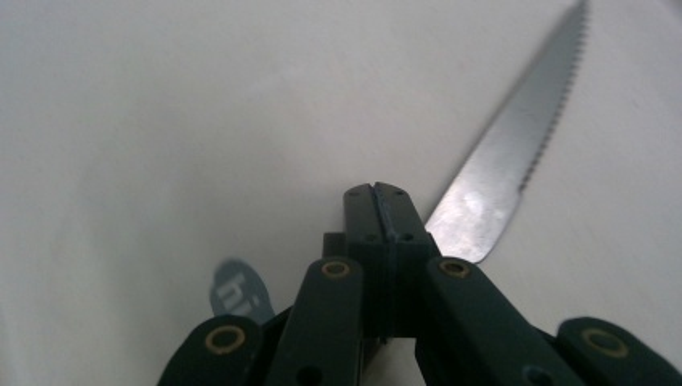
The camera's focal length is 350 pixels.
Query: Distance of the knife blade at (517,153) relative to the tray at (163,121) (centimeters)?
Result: 12.3 centimetres.
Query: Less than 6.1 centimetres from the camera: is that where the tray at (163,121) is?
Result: No.
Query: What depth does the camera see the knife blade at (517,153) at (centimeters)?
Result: 11.2 centimetres.
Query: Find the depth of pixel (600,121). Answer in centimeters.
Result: 11.1 centimetres.
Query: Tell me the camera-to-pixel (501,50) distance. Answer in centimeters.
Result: 12.0 centimetres.
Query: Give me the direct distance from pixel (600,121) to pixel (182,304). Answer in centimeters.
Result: 14.6 centimetres.
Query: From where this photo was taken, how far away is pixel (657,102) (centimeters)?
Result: 11.1 centimetres.
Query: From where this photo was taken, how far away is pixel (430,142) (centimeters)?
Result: 11.5 centimetres.
